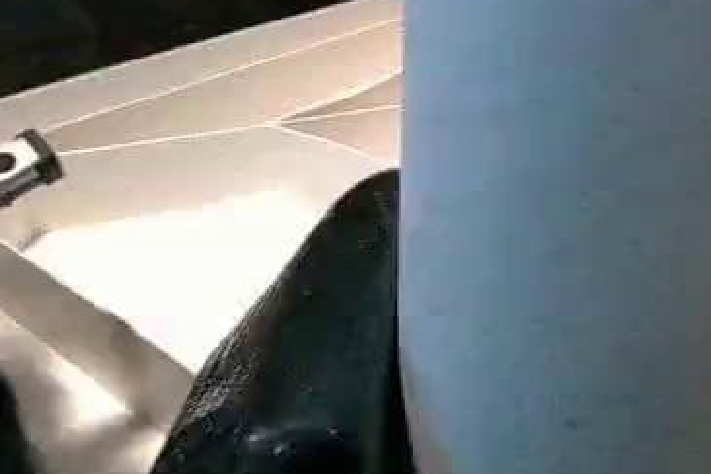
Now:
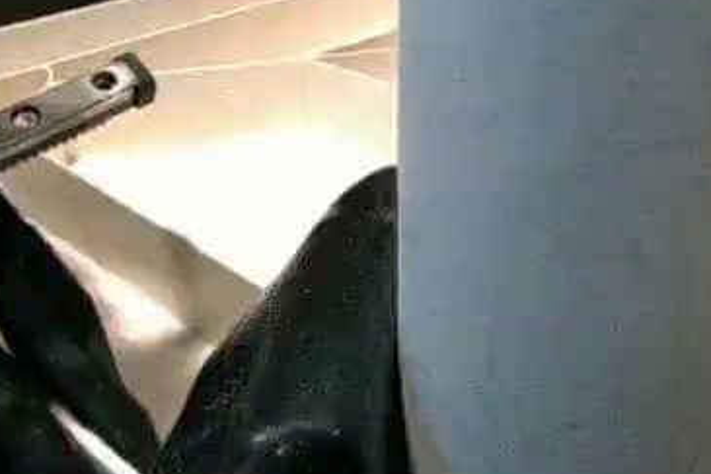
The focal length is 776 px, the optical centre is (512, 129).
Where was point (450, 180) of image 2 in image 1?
moved
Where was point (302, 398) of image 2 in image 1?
on the gripper
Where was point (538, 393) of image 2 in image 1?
moved
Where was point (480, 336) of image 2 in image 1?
moved
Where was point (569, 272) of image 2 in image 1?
moved
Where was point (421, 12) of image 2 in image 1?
moved
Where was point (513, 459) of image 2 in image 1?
moved
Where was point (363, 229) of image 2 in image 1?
on the gripper
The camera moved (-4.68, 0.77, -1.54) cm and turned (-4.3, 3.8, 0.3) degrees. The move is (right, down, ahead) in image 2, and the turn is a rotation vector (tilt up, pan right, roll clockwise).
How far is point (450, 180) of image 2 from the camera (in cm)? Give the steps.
Same point in image 1: it moved, so can't triangulate
Depth ~ 6.1 cm
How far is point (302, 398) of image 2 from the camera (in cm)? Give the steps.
Same point in image 1: it moves with the camera, so can't triangulate
Depth ~ 6.3 cm
